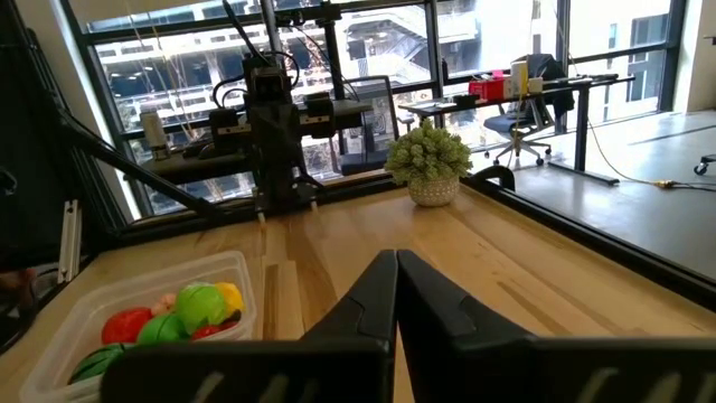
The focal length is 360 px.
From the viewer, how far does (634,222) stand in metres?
2.34

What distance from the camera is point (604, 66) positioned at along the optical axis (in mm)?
4444

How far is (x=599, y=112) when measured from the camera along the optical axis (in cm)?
456.9

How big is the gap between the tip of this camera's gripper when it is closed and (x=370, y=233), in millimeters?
509

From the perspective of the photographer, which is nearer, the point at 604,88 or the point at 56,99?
the point at 56,99

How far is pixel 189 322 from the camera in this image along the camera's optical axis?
0.34 meters

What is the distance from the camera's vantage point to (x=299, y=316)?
42.4cm

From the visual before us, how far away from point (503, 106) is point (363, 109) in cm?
284.5

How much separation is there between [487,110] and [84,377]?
3997 mm

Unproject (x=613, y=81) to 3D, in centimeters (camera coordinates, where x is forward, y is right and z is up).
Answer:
(289.8, 200.7, 98.9)

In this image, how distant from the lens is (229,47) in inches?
135.96

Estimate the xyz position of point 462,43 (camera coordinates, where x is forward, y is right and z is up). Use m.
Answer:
(3.902, 1.060, 1.735)

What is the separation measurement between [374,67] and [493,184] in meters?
3.31

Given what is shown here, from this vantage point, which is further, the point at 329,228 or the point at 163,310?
the point at 329,228

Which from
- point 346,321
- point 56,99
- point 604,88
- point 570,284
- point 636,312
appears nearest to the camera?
point 346,321

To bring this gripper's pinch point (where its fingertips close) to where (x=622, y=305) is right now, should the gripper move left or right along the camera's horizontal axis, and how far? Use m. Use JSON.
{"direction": "right", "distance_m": 0.252}

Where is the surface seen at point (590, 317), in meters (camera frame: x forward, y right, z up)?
(0.354, 0.222, -0.111)

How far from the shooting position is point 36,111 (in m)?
0.59

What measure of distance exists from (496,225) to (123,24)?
390.8 centimetres

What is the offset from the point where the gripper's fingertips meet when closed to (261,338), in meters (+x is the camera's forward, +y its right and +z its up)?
(0.284, -0.123, -0.128)

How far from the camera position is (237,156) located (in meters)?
1.14

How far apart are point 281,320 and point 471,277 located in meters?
0.23

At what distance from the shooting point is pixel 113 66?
10.775 ft

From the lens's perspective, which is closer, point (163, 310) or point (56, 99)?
point (163, 310)

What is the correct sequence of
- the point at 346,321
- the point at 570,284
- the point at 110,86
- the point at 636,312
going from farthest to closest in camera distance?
the point at 110,86 → the point at 570,284 → the point at 636,312 → the point at 346,321

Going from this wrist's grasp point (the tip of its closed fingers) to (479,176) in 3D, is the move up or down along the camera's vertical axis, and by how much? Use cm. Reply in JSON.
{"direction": "up", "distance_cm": 7.5}

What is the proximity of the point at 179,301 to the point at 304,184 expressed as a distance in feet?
1.50
